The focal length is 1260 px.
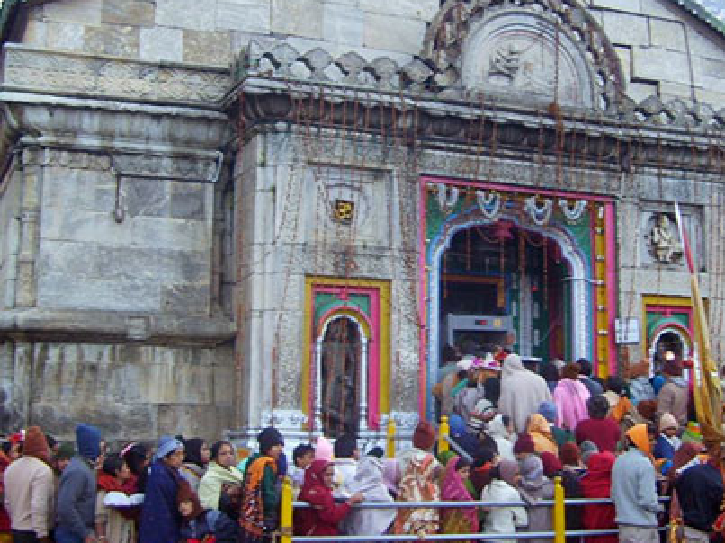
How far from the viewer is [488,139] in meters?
17.8

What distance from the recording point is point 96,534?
38.6 ft

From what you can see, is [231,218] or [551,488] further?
[231,218]

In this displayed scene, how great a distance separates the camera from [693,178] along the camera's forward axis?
62.7 ft

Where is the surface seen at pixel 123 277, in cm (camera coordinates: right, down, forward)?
(-322, 8, 1708)

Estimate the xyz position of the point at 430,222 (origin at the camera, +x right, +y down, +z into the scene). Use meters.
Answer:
(0.96, -0.70, 17.65)

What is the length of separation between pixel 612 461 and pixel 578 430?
1.67 meters

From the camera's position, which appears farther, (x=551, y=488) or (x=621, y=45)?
(x=621, y=45)

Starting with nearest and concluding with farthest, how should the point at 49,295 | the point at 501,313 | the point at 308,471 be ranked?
the point at 308,471 → the point at 49,295 → the point at 501,313

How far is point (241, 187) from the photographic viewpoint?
17156 millimetres

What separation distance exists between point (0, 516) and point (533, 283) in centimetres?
1010

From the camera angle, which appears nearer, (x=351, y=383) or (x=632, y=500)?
(x=632, y=500)

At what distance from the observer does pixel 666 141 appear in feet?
60.9

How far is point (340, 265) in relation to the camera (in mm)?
16729

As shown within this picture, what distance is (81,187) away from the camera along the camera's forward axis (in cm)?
1709

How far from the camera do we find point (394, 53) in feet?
60.6

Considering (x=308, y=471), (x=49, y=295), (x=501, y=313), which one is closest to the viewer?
(x=308, y=471)

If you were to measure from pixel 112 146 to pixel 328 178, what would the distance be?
9.85 ft

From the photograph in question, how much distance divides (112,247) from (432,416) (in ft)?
16.1

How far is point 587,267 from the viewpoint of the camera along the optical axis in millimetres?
18631

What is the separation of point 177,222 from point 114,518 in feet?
21.1

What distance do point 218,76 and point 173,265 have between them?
2.72m

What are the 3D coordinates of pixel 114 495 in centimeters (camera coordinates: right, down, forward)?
(-226, 204, 1164)
